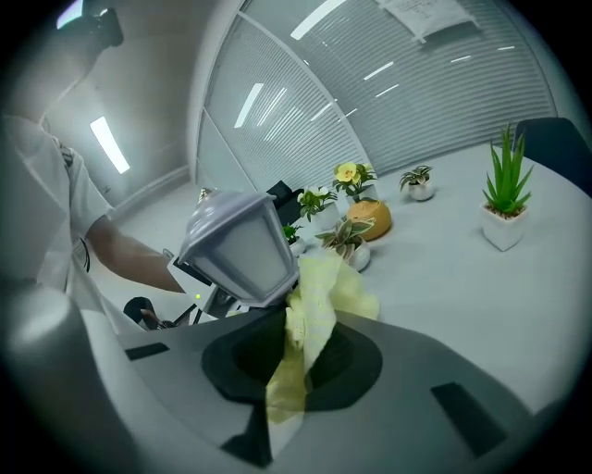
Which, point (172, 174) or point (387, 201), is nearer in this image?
point (387, 201)

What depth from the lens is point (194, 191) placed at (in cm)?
277.2

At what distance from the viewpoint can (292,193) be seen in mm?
995

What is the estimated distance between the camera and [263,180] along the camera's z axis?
1.288m

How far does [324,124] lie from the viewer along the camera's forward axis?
0.654m

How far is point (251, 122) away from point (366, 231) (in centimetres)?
124.8

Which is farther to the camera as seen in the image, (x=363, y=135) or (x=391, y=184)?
(x=363, y=135)

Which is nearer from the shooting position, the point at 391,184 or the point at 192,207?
the point at 391,184

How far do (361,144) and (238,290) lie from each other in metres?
0.821

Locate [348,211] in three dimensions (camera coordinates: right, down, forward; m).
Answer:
(0.115, -0.052, 0.286)

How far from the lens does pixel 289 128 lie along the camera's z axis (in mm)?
787

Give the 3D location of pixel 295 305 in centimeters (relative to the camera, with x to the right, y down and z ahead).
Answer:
(0.1, 5.3, 10.0)

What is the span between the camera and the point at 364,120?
52.9cm

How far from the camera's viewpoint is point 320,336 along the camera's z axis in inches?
3.03

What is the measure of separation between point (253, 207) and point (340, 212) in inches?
18.38

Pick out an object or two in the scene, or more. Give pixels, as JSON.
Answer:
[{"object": "yellow cloth", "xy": [319, 297]}]

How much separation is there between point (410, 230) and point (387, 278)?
0.381 feet

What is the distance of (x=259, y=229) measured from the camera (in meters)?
0.073
